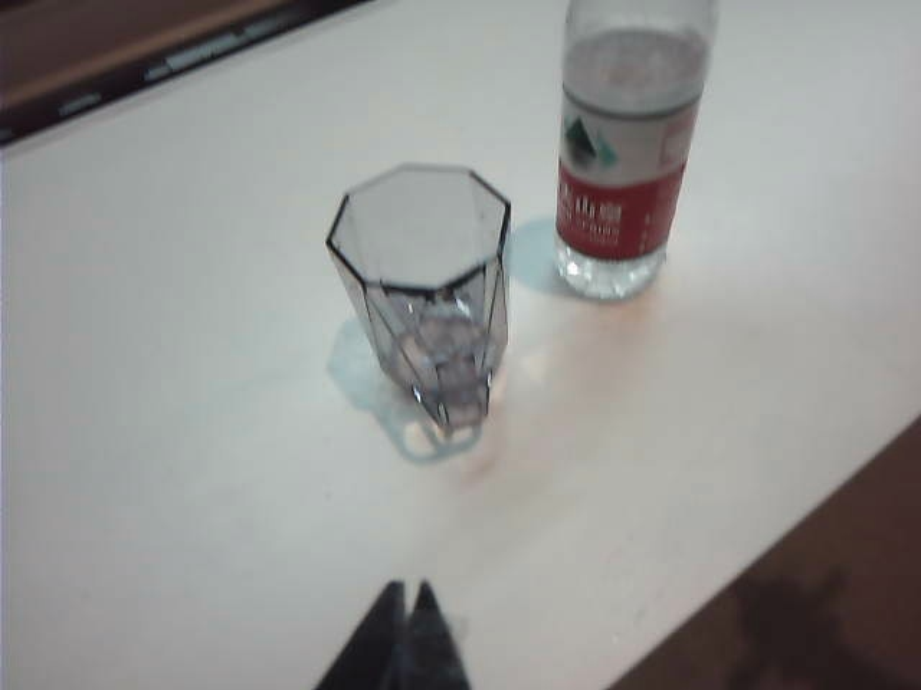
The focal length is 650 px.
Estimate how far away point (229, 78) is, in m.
0.55
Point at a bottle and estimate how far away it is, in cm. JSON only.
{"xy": [635, 53], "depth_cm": 26.2}
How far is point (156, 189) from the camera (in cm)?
46.6
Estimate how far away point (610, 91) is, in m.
0.27
